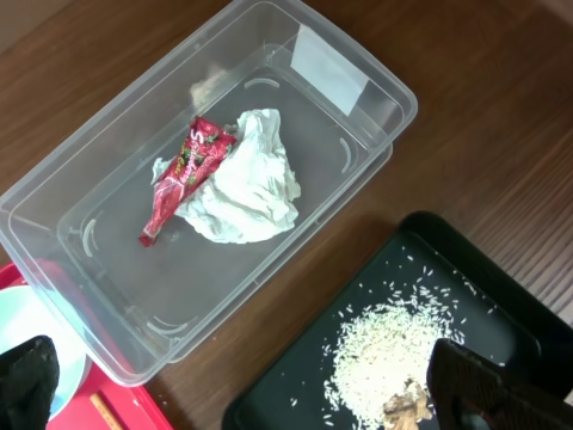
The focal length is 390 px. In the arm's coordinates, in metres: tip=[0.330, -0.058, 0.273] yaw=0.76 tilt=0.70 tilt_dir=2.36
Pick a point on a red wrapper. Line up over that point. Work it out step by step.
Red wrapper: pixel (207, 145)
Where the gripper would land: (252, 331)
Error right in the picture ≈ -0.043 m
Error up in the picture ≈ 0.175 m
Picture right, in the arm's axes = (cos(yaw), sin(yaw)) = (cos(0.76), sin(0.76)) = (0.725, 0.689)
Picture up, in the arm's axes = (-sin(yaw), cos(yaw)) = (-0.689, 0.725)
Move = error right × picture right + error up × picture up = -0.043 × (0.725, 0.689) + 0.175 × (-0.689, 0.725) = (-0.152, 0.097) m
New position = tip + move = (0.330, -0.058) + (-0.152, 0.097) = (0.178, 0.039) m
Length of the move = √((-0.152)² + 0.097²) = 0.180 m
Lined up to begin with (within 0.02 m)? 0.180 ≥ 0.02, so no
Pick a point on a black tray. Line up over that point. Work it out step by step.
Black tray: pixel (521, 336)
Where the gripper would land: (252, 331)
Error right in the picture ≈ 0.254 m
Error up in the picture ≈ -0.004 m
Picture right, in the arm's axes = (cos(yaw), sin(yaw)) = (cos(0.76), sin(0.76)) = (0.725, 0.689)
Picture up, in the arm's axes = (-sin(yaw), cos(yaw)) = (-0.689, 0.725)
Move = error right × picture right + error up × picture up = 0.254 × (0.725, 0.689) + (-0.004) × (-0.689, 0.725) = (0.187, 0.172) m
New position = tip + move = (0.330, -0.058) + (0.187, 0.172) = (0.517, 0.114) m
Length of the move = √(0.187² + 0.172²) = 0.254 m
Lined up to begin with (within 0.02 m)? 0.254 ≥ 0.02, so no
